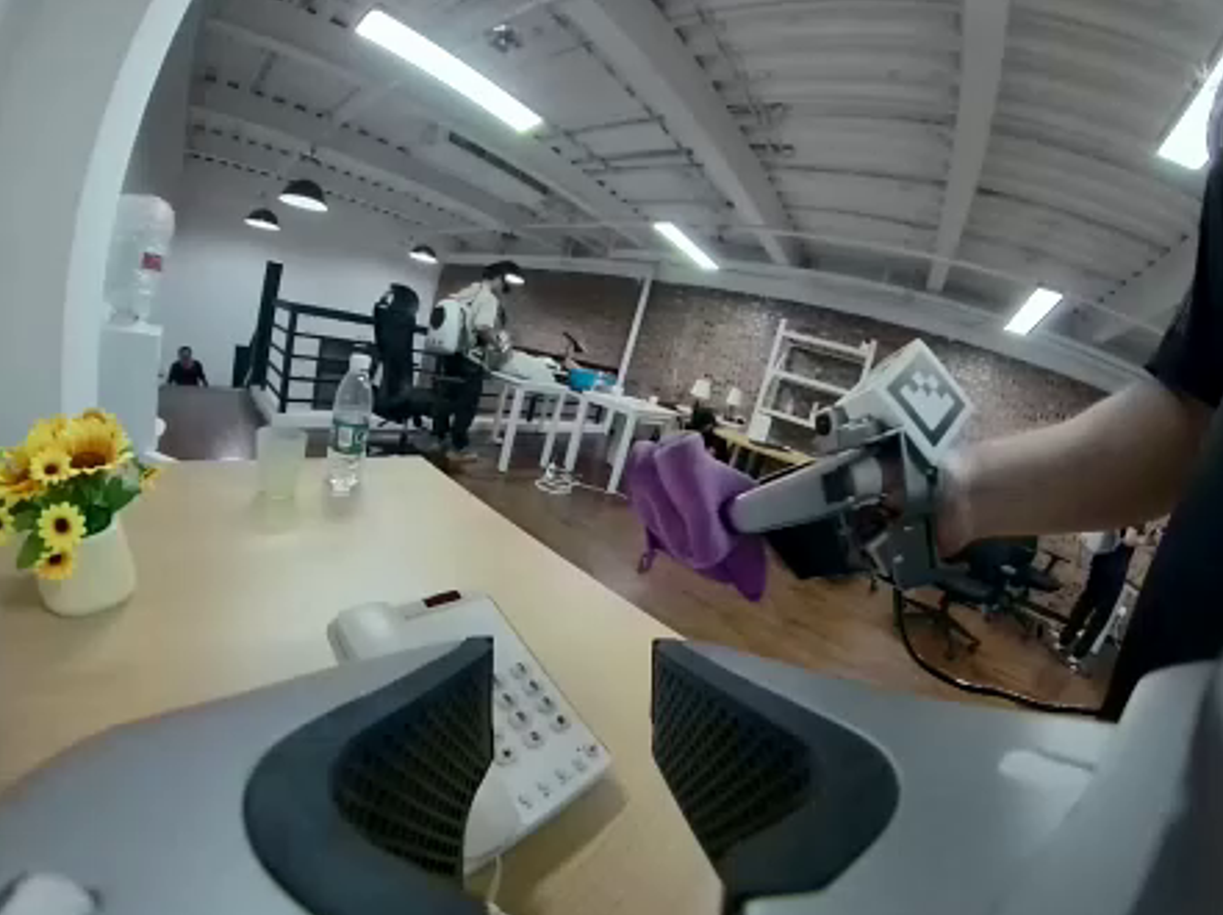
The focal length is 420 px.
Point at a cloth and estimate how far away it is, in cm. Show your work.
Position in the image: (700, 514)
Opposite edges: (679, 434), (707, 578)
Apparent size = √((707 − 679)² + (578 − 434)²) = 147 px
True size ≈ 9.5 cm
Distance from the camera = focal length × true size / apparent size = 420 × 9.5 / 147 = 27.1 cm
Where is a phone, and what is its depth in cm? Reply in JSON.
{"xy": [503, 727], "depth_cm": 28.6}
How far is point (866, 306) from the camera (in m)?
4.096
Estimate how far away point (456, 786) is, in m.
0.076
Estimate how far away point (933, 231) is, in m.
2.765
